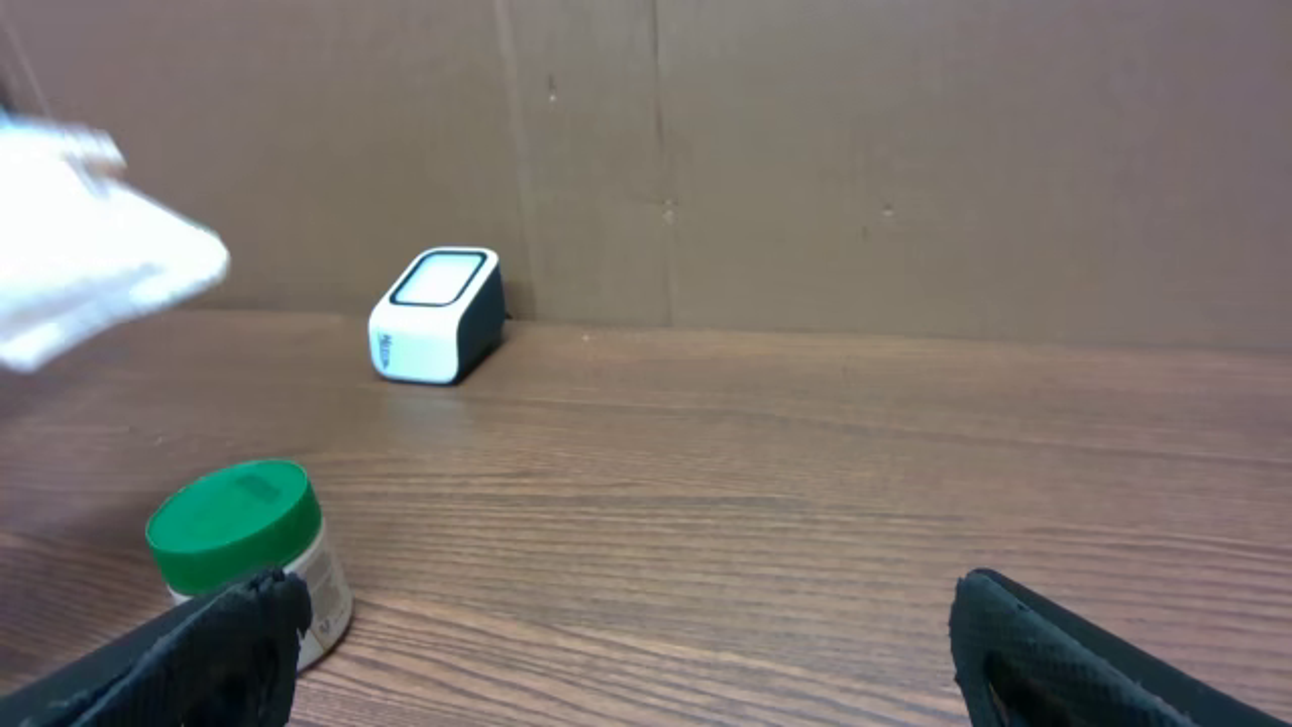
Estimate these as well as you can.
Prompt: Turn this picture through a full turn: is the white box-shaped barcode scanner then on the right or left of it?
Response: left

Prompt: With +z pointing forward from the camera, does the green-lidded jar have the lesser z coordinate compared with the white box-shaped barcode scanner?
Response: yes

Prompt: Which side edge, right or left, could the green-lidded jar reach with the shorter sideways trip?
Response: left

